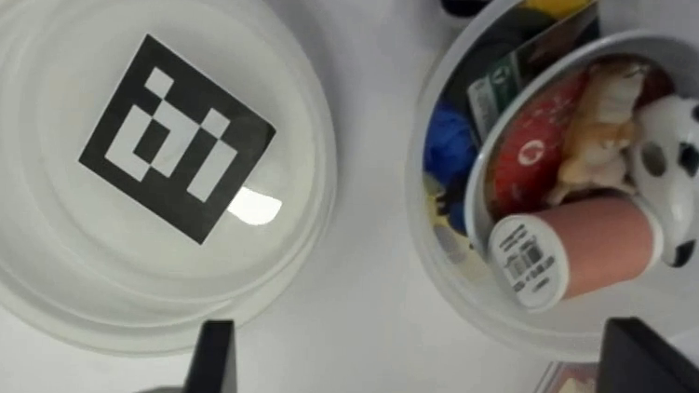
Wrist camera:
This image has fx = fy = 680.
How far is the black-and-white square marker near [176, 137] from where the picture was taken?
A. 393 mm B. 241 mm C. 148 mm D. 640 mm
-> B
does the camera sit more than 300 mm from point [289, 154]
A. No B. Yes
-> A
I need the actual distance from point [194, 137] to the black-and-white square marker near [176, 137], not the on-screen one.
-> 7 mm.
